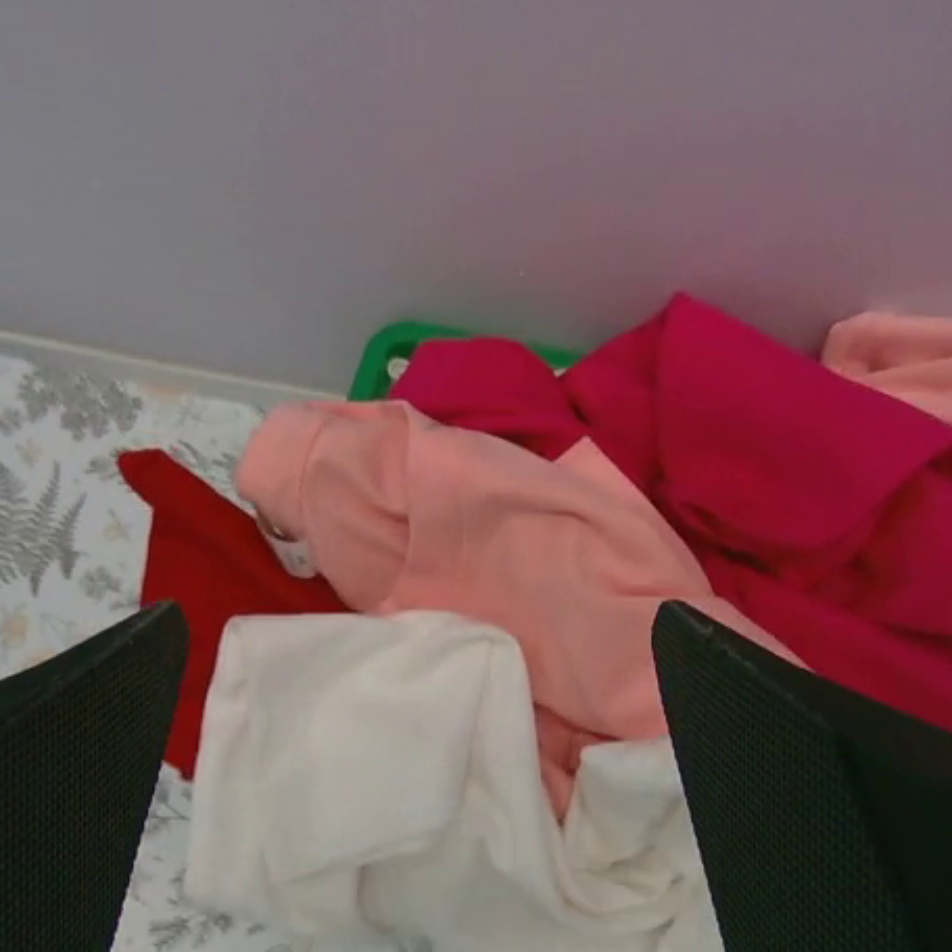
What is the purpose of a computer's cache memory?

Cache memory stores frequently used data so that the processor can access it more quickly.

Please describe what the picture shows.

The picture shows a pile of garments in several colours on a surface with a botanical pattern, in front of a plain greyish wall, with two black gripper fingers at the lower edges.

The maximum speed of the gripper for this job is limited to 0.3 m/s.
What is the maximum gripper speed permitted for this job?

The maximum gripper speed permitted for this job is 0.3 m/s.

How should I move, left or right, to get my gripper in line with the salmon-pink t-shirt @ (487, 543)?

right

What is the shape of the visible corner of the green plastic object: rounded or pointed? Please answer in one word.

Rounded

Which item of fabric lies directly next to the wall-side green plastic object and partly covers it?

The magenta fabric partly covers the green plastic object.

